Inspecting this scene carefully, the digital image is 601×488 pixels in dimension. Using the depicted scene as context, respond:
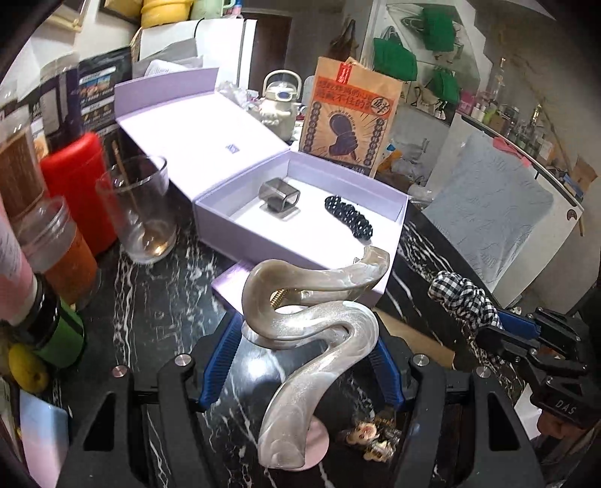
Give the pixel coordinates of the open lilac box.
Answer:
(301, 248)

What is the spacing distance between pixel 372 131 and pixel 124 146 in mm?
425

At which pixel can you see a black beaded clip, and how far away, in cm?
(348, 218), 32.9 cm

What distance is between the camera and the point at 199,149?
0.899ft

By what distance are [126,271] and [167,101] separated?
0.953ft

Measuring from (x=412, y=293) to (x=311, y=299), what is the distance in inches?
8.53

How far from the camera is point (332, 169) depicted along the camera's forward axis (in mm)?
370

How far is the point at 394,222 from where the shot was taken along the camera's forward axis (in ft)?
1.207

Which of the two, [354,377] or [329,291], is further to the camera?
[354,377]

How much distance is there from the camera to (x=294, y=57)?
8.315 ft

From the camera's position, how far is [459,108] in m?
1.152

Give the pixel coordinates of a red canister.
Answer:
(81, 188)

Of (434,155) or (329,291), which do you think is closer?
(329,291)

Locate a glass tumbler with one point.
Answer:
(137, 210)

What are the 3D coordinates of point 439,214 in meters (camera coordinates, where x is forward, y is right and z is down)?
(0.784, 0.552, -0.155)

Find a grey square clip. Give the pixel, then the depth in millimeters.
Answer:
(280, 195), 307 millimeters

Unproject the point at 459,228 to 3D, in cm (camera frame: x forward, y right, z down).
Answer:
(72.1, 60.5, -9.7)

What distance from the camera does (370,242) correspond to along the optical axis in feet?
1.050

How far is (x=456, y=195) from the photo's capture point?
0.728m

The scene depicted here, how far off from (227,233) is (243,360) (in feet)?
0.432

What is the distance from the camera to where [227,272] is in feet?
0.762

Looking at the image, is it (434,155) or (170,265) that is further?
(434,155)
